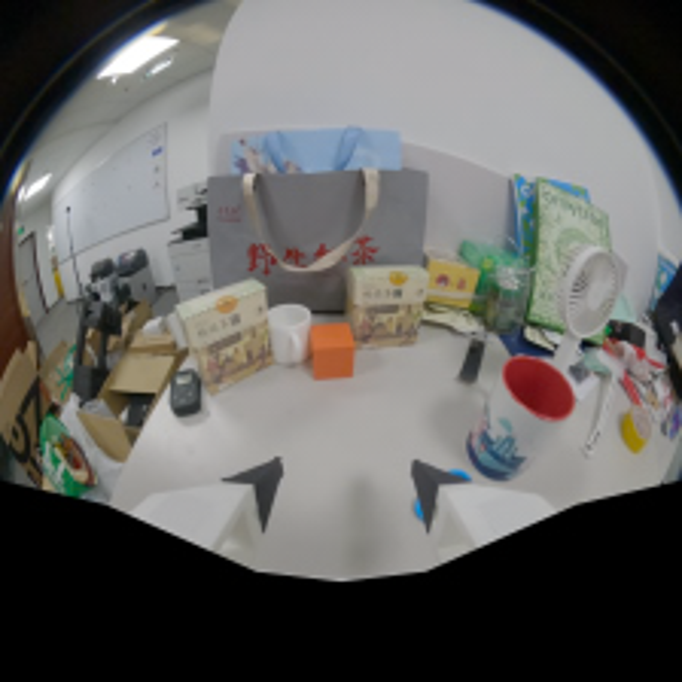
Between the white bench @ (366, 442) and the spot at (382, 269), the one lying at greater depth is the spot at (382, 269).
Between the orange cube @ (333, 351) and the red cup @ (534, 391), the one lying at greater depth is the orange cube.
Between the white cup @ (287, 333) and the spot at (421, 263), the one lying at greater depth is the spot at (421, 263).
